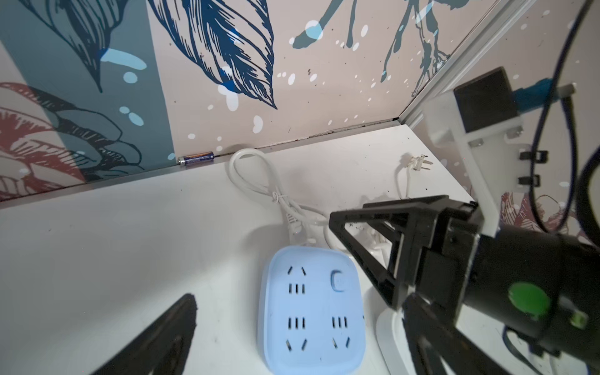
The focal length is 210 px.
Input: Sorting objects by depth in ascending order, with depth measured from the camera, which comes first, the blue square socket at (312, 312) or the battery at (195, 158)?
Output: The blue square socket.
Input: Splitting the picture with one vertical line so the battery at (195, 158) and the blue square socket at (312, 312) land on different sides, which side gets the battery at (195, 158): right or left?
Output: Left.
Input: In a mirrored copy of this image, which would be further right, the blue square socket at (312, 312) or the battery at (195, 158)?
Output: The battery.
